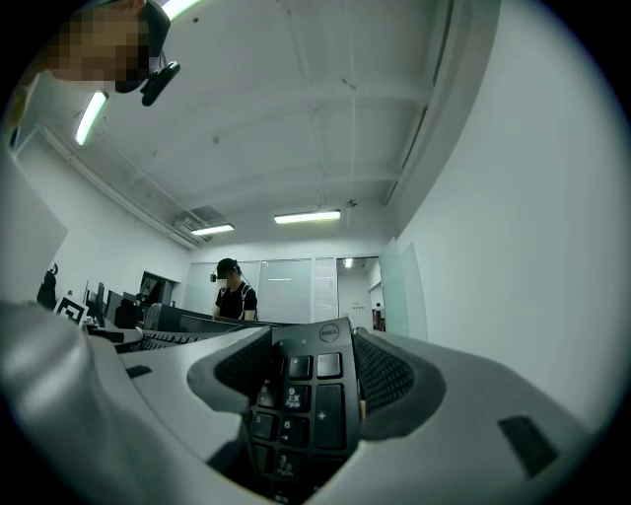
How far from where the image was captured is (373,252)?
2.948 m

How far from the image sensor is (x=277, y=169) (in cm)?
247.7

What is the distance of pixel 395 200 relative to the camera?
2.849 meters

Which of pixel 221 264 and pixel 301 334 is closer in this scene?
pixel 301 334

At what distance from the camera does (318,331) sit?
0.109 m

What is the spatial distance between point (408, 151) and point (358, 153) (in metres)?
0.853

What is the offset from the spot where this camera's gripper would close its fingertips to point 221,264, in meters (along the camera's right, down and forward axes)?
(-0.808, 0.034, 1.079)

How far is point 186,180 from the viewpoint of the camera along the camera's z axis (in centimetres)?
231.6

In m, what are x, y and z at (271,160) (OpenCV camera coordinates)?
(-0.730, -1.644, 2.272)

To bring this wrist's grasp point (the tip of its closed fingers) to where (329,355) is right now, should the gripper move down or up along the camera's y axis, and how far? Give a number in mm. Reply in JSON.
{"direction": "down", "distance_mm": 20}

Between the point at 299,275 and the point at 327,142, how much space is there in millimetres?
2461

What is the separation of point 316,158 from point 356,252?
1940mm

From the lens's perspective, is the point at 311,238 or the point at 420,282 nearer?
the point at 420,282

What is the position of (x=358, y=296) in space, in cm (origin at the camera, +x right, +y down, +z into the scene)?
(94.5, 88.0, 300.9)

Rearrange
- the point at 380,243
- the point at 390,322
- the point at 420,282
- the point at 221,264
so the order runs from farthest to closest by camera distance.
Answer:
1. the point at 380,243
2. the point at 390,322
3. the point at 420,282
4. the point at 221,264

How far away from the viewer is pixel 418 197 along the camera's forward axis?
1983mm

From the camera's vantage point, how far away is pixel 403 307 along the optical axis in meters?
1.968

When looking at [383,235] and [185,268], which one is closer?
[383,235]

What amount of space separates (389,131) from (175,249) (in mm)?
5447

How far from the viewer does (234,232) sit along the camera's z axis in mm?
3610

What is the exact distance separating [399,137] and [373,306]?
3151mm

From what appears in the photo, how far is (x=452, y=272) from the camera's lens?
1.186 m

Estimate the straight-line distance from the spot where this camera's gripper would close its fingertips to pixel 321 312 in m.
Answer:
2.782

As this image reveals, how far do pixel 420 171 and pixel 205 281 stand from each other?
5.052m

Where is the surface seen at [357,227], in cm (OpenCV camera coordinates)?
(96.9, -61.2, 318.9)

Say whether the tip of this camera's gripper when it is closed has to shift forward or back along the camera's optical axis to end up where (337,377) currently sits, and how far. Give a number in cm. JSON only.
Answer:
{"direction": "back", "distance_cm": 2.5}

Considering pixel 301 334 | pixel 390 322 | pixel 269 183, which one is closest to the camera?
pixel 301 334
